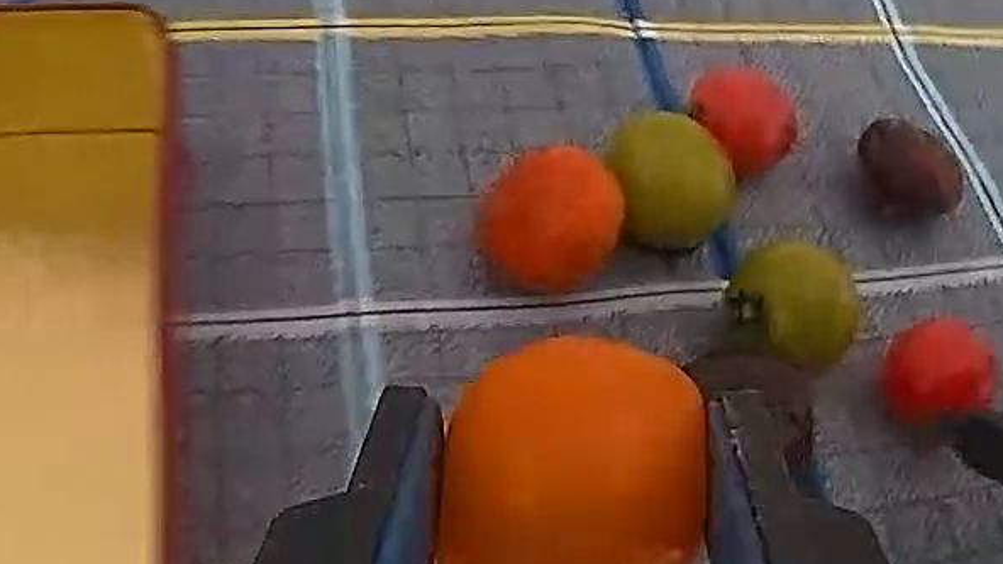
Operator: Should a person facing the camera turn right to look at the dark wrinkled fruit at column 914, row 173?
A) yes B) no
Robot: B
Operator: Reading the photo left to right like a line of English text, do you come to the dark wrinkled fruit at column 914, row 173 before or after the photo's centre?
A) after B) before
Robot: A
